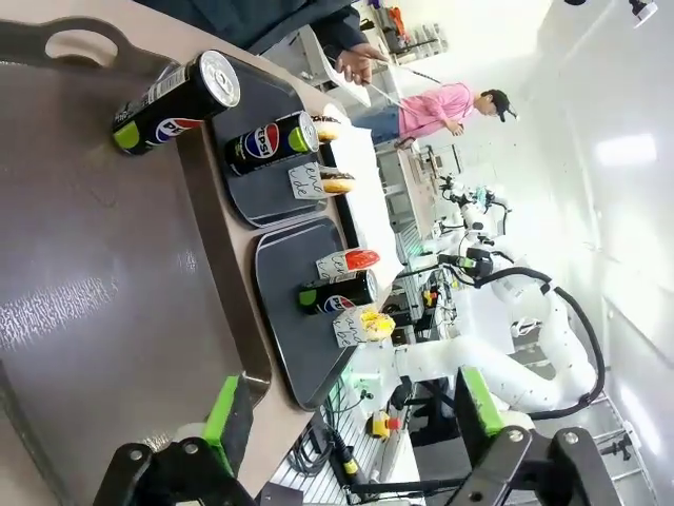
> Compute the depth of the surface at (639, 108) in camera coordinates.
It's about 75.5 in away.
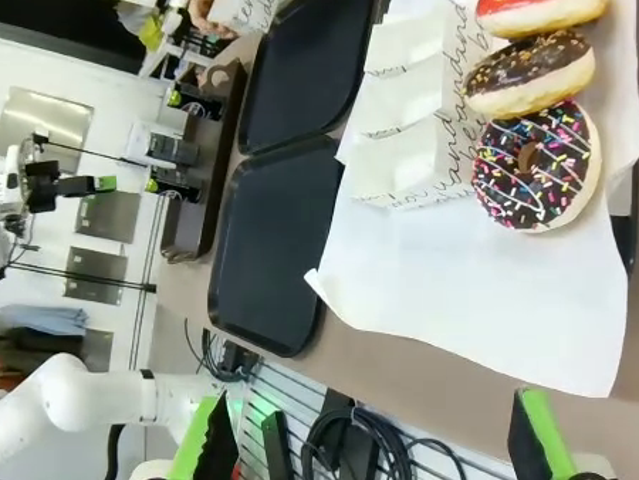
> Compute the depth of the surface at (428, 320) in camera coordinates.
It's about 15.3 in away.
